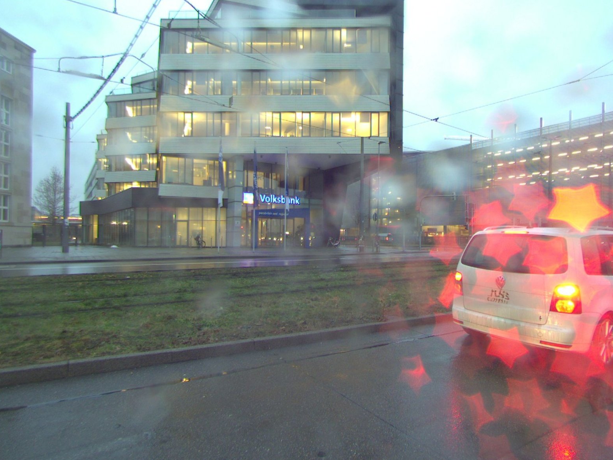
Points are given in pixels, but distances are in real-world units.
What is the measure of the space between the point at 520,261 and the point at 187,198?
35865 mm

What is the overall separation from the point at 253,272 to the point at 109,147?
4976 cm

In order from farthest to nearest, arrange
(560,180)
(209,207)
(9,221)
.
(560,180)
(209,207)
(9,221)

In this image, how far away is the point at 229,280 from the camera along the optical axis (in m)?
10.8

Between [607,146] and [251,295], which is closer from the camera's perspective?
[251,295]

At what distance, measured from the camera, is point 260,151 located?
3516 centimetres

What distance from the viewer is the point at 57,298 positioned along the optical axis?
7669 millimetres

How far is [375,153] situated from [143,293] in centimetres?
3040

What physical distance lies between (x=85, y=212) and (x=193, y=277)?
49444 mm

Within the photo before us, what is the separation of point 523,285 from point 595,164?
84.6m

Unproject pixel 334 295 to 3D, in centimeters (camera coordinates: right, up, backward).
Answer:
(59, -134, -825)

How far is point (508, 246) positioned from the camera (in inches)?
189

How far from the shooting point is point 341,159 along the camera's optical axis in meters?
38.8

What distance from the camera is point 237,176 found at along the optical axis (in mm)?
35706

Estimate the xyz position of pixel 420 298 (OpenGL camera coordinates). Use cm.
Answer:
(228, -132, -779)

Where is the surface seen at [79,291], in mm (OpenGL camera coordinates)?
(-5008, -1301, -8469)

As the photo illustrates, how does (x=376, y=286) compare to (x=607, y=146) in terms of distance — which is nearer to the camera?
(x=376, y=286)

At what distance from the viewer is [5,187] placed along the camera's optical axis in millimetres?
28981

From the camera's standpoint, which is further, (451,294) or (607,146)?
(607,146)

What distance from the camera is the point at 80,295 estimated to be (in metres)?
8.10

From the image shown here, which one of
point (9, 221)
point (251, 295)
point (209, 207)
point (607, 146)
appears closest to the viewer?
point (251, 295)

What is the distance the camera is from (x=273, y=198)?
131ft

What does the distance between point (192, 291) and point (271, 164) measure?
32.6 meters
